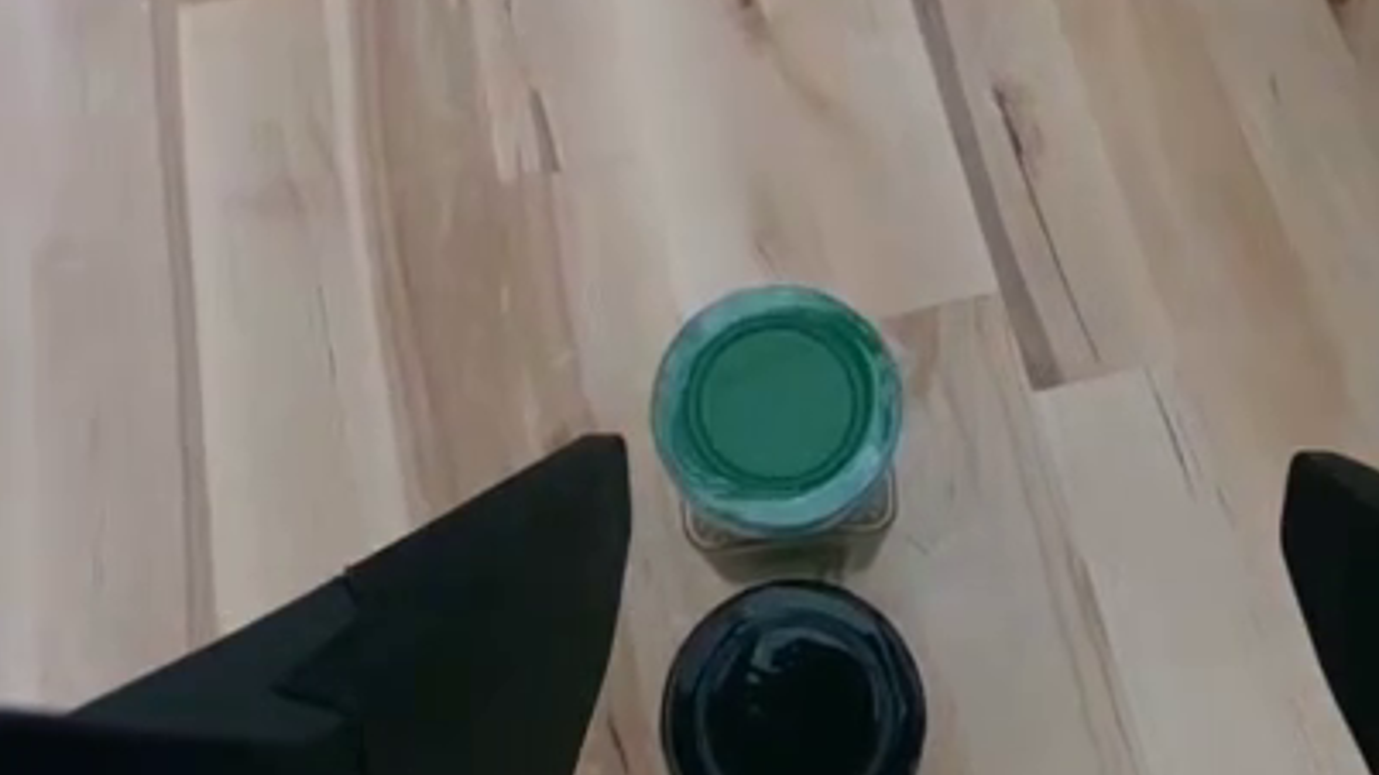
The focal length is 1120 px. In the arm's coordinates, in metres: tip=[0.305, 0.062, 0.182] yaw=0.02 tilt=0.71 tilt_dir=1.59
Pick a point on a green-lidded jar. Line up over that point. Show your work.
Green-lidded jar: at (776, 402)
Going straight down, the gripper lands at: (900, 630)
Error right in the image ≈ -0.025 m
Error up in the image ≈ 0.032 m
Image right, in the arm's axes = (cos(yaw), sin(yaw)) = (cos(0.02), sin(0.02)) = (1.000, 0.020)
Image up, in the arm's axes = (-sin(yaw), cos(yaw)) = (-0.020, 1.000)
Move = error right · image right + error up · image up = -0.025 · (1.000, 0.020) + 0.032 · (-0.020, 1.000) = (-0.026, 0.032) m
Goal = tip + move = (0.305, 0.062) + (-0.026, 0.032) = (0.279, 0.094) m
Length of the move = √((-0.026)² + 0.032²) = 0.041 m
Already lined up (within 0.02 m)? 0.041 ≥ 0.02, so no
